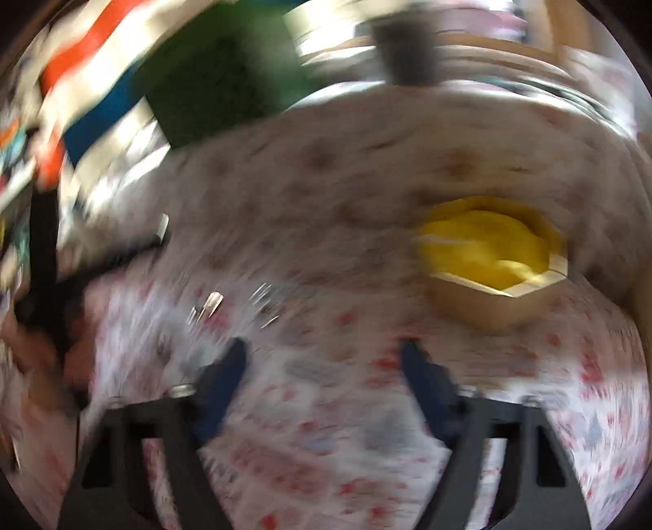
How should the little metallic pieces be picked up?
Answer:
Pinch them gently one at a time, taking care not to snag the fabric underneath.
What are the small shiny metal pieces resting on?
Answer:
a patterned cloth
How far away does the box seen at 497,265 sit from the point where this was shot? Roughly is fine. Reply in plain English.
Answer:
It's roughly 13 centimetres from the lens.
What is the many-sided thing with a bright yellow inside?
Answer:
an open box or container
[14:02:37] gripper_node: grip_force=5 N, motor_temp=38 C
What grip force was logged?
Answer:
5 N
